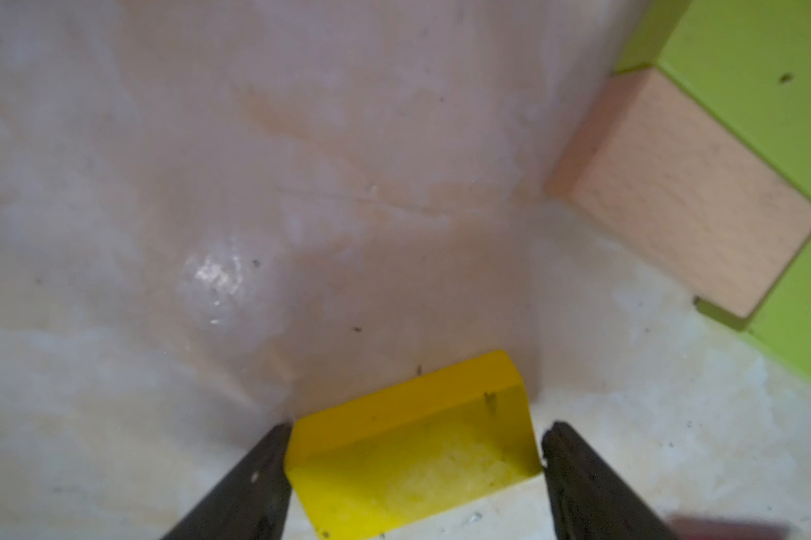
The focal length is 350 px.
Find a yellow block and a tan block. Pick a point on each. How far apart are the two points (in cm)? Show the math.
Yellow block: pixel (429, 444), depth ≈ 8.5 cm
Tan block: pixel (656, 170), depth ≈ 7.5 cm
Gap across the image ≈ 7.7 cm
Depth gap = 8.5 - 7.5 = 1.0 cm
Distance = √(gap across the image² + depth gap²) = √(7.7² + 1.0²) = 7.8 cm
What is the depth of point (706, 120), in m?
0.07
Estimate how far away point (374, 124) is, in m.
0.08
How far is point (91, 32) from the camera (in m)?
0.07
